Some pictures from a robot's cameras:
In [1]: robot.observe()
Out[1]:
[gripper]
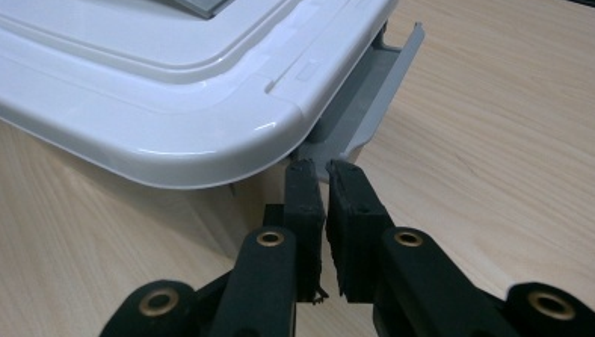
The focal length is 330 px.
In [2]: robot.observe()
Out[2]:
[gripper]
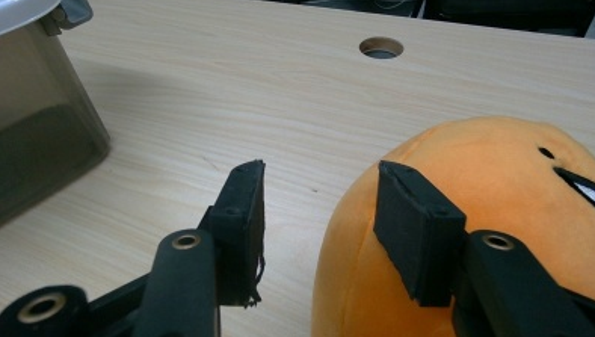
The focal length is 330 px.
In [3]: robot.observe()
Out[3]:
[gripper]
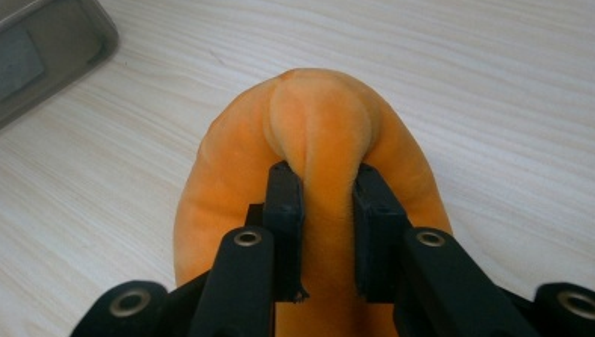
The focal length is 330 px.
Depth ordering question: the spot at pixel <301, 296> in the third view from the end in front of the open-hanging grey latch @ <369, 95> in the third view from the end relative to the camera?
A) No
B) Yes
B) Yes
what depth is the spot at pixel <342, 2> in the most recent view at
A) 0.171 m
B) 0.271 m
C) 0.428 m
B) 0.271 m
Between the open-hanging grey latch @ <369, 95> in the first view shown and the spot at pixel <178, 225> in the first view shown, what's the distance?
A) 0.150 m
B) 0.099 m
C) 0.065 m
A) 0.150 m
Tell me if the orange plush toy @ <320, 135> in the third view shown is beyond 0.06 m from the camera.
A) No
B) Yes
B) Yes
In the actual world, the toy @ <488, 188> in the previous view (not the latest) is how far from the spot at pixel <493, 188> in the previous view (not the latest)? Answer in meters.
0.001 m
